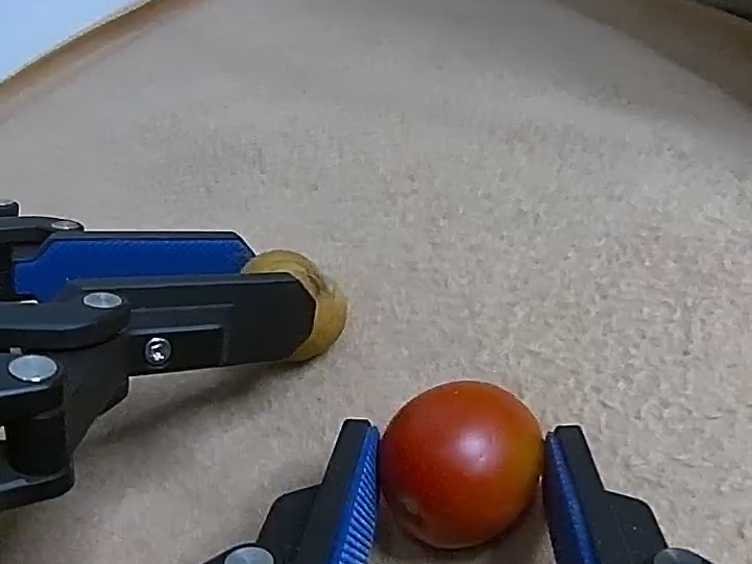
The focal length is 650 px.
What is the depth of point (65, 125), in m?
0.23
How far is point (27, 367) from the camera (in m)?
0.07
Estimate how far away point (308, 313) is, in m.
0.14
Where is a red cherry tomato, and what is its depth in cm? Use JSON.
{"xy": [463, 447], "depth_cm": 10.9}
